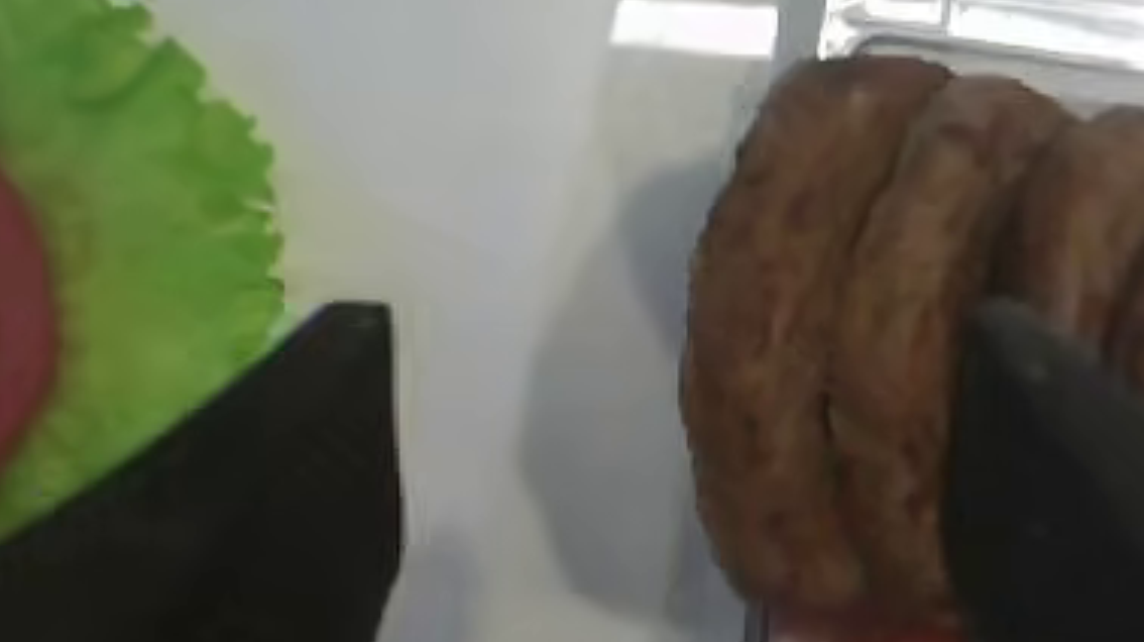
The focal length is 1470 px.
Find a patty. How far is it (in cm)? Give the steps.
Location: (824, 143)
Opposite edges: (750, 595), (838, 63)
Size in the image = √((838 − 750)² + (595 − 63)²) = 539 px
Physical size ≈ 8.2 cm
Distance = focal length × physical size ÷ size in the image = 1470 × 8.2 ÷ 539 = 22.4 cm
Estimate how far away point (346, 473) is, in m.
0.104
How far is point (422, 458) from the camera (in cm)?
28.2
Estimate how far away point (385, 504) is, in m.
0.115
